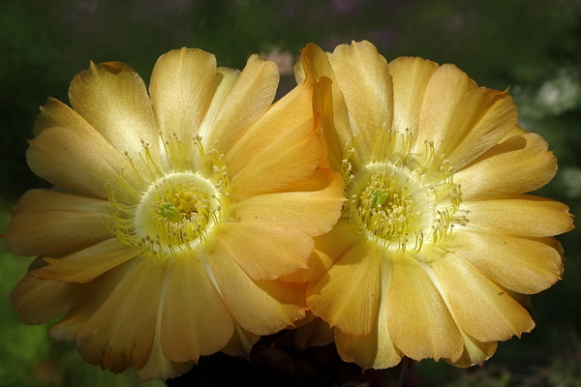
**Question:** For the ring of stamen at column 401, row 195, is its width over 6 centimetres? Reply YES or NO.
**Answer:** NO

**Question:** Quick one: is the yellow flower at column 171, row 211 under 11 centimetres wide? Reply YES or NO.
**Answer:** YES

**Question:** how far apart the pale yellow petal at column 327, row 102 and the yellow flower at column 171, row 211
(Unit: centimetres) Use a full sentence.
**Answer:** The distance from the pale yellow petal at column 327, row 102 to the yellow flower at column 171, row 211 is 4 centimetres.

